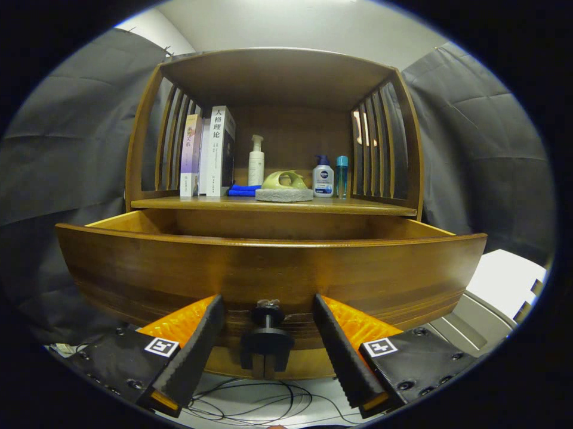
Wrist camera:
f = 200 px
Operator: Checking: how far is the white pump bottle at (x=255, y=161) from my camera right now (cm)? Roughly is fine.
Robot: About 51 cm.
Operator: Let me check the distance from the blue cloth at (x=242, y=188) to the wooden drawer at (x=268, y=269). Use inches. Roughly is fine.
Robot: 14 in
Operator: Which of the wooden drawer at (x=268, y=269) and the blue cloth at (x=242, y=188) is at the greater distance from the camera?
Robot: The blue cloth is further away.
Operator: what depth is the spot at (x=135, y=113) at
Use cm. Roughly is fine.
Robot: Depth: 65 cm.
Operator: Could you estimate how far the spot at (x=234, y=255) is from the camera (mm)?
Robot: Roughly 131 mm from the viewpoint.
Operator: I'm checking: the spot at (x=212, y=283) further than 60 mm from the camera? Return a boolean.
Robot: true
